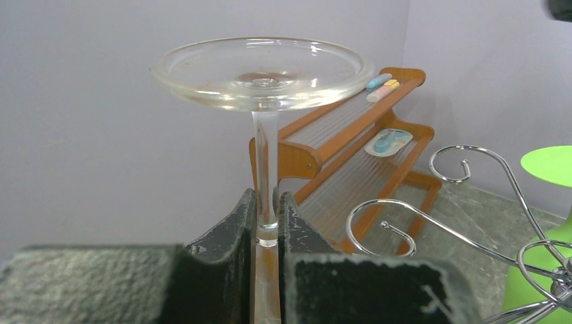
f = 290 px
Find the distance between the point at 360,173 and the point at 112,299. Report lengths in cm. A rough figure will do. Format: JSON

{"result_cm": 58}

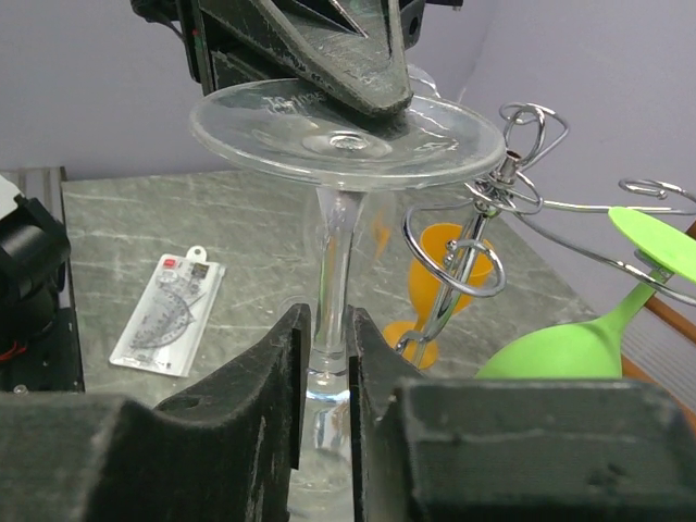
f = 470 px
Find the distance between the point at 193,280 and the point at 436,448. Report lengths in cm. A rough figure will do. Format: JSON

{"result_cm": 60}

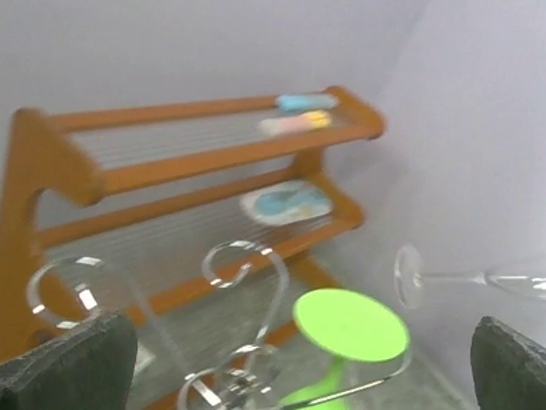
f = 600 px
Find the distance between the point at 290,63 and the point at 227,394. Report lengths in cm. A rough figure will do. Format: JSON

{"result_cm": 64}

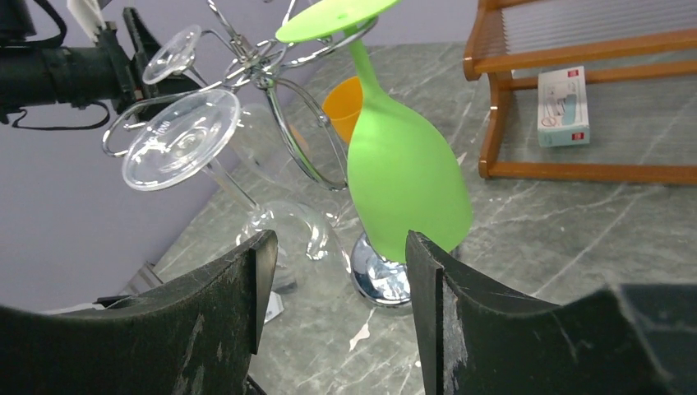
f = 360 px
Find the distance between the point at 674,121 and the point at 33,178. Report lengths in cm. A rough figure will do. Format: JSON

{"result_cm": 94}

